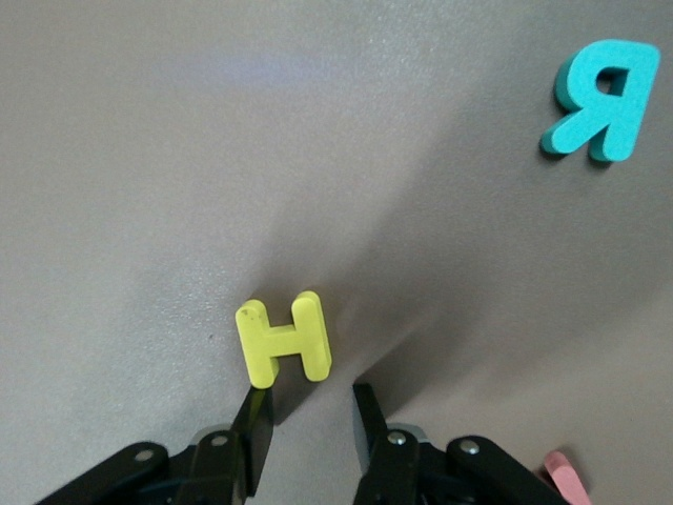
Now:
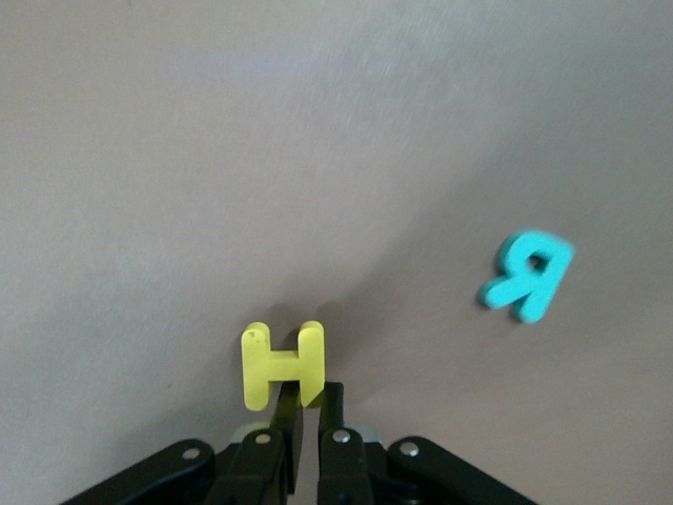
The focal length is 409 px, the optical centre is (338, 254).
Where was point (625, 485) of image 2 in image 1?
out of view
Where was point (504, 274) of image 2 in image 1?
[568, 111]
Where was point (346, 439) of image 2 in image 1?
on the gripper
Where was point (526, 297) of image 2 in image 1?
[605, 130]
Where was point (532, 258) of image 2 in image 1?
[601, 79]
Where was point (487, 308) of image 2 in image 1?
[555, 159]
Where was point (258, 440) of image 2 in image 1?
on the gripper
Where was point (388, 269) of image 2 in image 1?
[422, 144]
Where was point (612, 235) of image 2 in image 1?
out of view
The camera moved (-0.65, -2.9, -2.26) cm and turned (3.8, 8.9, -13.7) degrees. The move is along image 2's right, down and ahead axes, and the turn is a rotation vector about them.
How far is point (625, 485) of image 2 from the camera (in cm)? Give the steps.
Match in image 1: out of view, so can't triangulate
Depth by eye ≈ 18.7 cm
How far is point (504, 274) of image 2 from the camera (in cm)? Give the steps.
Match in image 1: (568, 111)
Lens distortion: small
Without the rotation = (568, 111) rotated by (-3.8, -8.9, 13.7) degrees = (509, 196)
Shift in y = 196 − 274 = -78 px
Pixels from centre = 196 − 254 = -58 px
Depth = (focal length × move down − pixels from centre × move ahead) ÷ shift = (409 × (-2.9) − (-58) × (-2.26)) ÷ (-78) = (-1186.1 − 131.08) ÷ (-78) = -1317.18 ÷ (-78) = 16.9 cm
